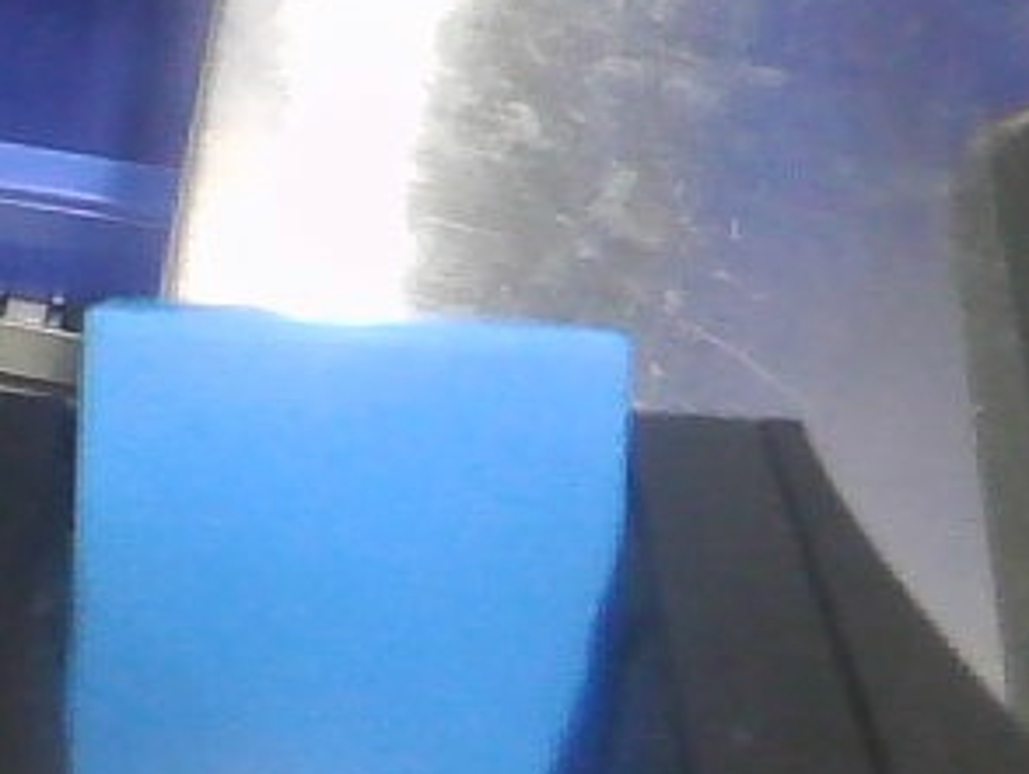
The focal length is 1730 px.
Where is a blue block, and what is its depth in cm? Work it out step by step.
Pixel: (351, 530)
Endpoints: (77, 590), (605, 612)
Size in the image = √((605 − 77)² + (612 − 590)²) = 528 px
Actual size ≈ 3.2 cm
Distance from the camera = focal length × actual size / size in the image = 1730 × 3.2 / 528 = 10.5 cm
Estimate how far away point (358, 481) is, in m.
0.103
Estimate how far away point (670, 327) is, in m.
0.295
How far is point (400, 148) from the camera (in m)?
0.311
